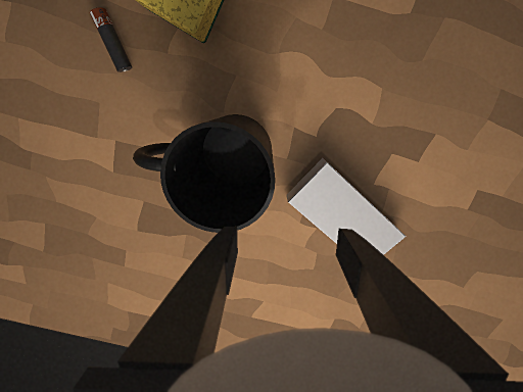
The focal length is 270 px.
Please determine whether the battery at pixel [110, 39] is closer to the camera than the spot at [430, 205]. yes
the spot at [309, 40] further than 20 inches from cam no
How far do you reckon the spot at [175, 3] is from the battery at pixel [110, 39]? 3.0 inches
